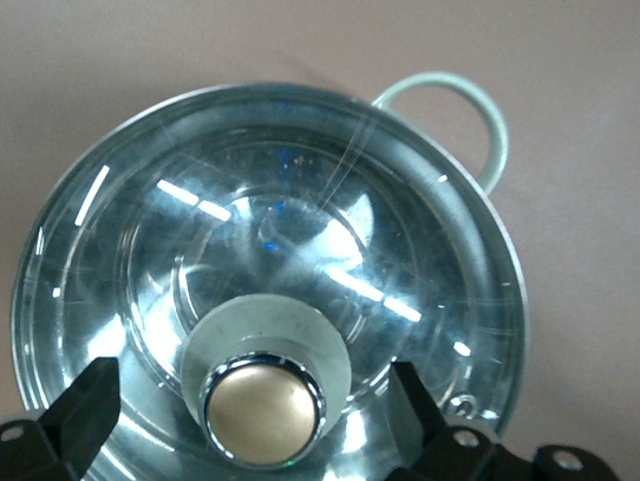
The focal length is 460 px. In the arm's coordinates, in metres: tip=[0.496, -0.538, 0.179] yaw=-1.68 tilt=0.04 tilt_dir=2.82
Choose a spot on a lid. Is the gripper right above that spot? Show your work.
Lid: at (286, 192)
Going straight down, the gripper lands at: (254, 385)
Offset right in the picture ≈ 0.013 m
Offset up in the picture ≈ 0.059 m
Picture right, in the arm's axes = (cos(yaw), sin(yaw)) = (cos(-1.68), sin(-1.68)) = (-0.109, -0.994)
Picture up, in the arm's axes = (-sin(yaw), cos(yaw)) = (0.994, -0.109)
Move = offset right × picture right + offset up × picture up = 0.013 × (-0.109, -0.994) + 0.059 × (0.994, -0.109) = (0.057, -0.019) m
New position = tip + move = (0.496, -0.538) + (0.057, -0.019) = (0.553, -0.557) m
Distance to move = √(0.057² + (-0.019)²) = 0.060 m
Lined up (within 0.02 m)? 0.060 ≥ 0.02, so no
